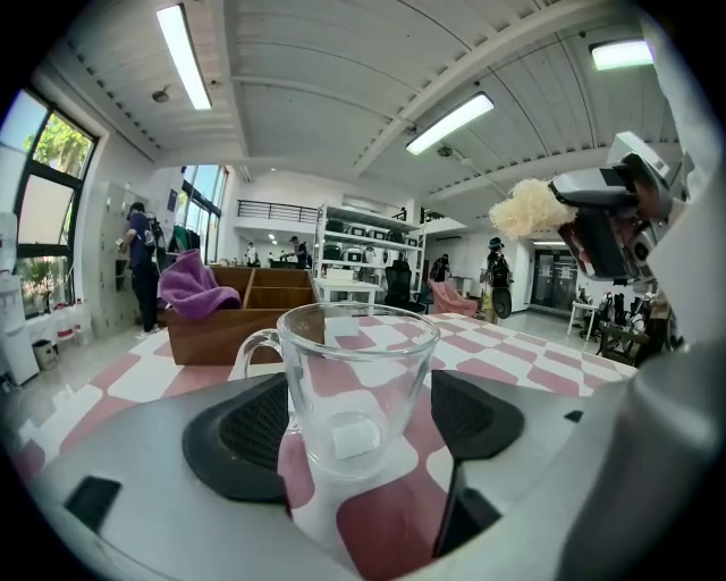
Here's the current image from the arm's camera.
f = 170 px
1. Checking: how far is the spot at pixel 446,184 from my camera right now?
3.05 m
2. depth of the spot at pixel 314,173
2.67 m
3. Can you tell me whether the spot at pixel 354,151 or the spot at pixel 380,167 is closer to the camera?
the spot at pixel 354,151
